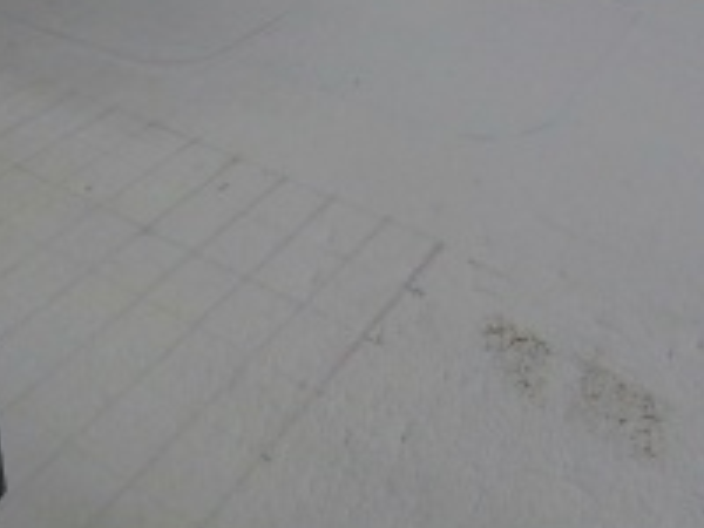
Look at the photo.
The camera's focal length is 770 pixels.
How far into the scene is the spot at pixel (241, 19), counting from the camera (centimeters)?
Roughly 35.2 centimeters from the viewpoint.

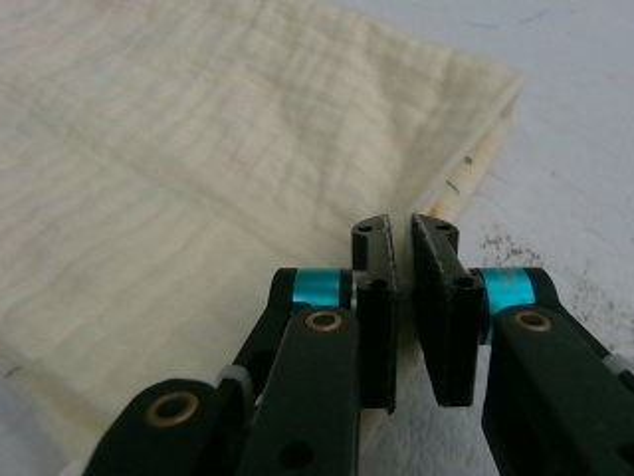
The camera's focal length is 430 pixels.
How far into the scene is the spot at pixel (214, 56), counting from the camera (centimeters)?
Roughly 14.1 centimeters from the viewpoint.

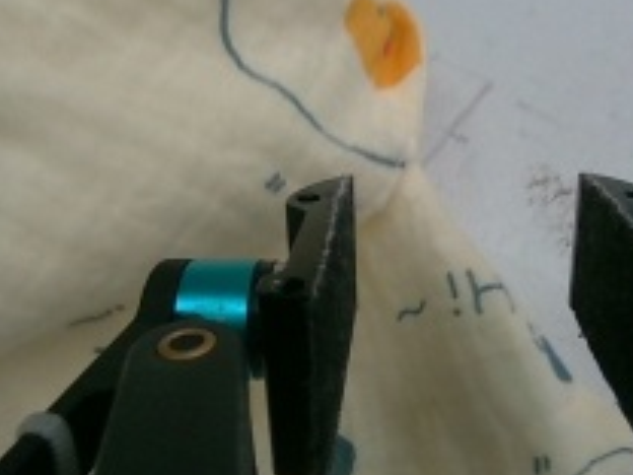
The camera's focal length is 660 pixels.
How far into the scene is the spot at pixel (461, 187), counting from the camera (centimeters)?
Roughly 17.1 centimeters from the viewpoint.

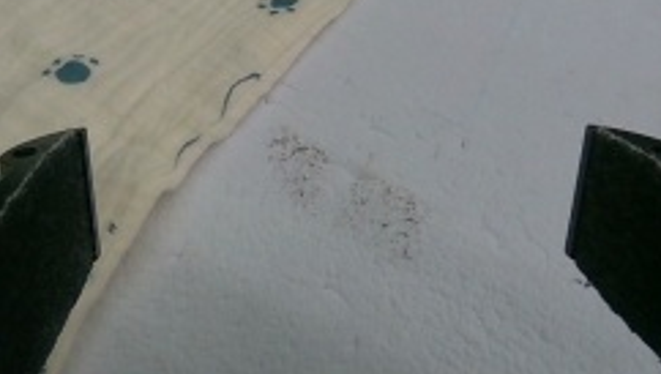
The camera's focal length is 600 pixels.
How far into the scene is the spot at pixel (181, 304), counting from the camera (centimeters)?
Roughly 14.3 centimeters from the viewpoint.

